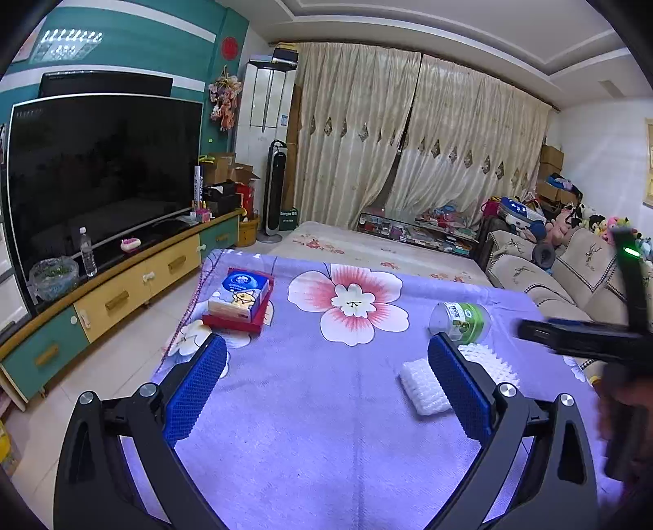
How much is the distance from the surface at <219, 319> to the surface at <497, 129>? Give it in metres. Close to 3.05 m.
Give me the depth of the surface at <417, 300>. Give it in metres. The camera is 0.37 m from the surface at <417, 300>.
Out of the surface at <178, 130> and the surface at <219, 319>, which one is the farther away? The surface at <178, 130>.
